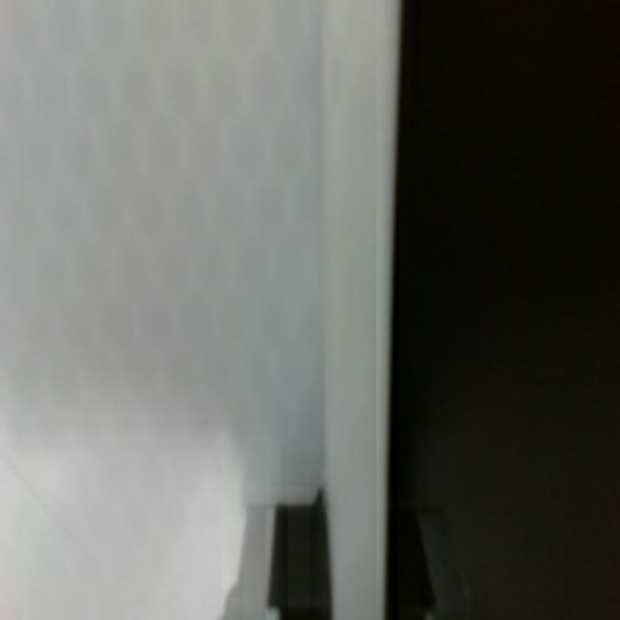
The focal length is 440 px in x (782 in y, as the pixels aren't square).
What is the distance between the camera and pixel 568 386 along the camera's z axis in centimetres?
9.9

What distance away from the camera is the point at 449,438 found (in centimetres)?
10.1

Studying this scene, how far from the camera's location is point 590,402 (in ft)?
0.326

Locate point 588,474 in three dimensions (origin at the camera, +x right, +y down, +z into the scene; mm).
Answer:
(64, 22, 103)

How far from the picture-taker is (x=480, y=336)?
9.6cm

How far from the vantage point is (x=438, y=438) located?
101 millimetres

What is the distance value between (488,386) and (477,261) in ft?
0.056

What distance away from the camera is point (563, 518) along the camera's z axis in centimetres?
10.5

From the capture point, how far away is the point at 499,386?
0.322 ft

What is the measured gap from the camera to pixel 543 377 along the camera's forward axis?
9.8cm

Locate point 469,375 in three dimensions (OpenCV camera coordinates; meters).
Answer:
(0.034, 0.009, 0.098)

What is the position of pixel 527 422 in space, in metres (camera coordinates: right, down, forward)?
(0.049, 0.015, 0.100)

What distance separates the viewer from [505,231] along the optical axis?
0.091m
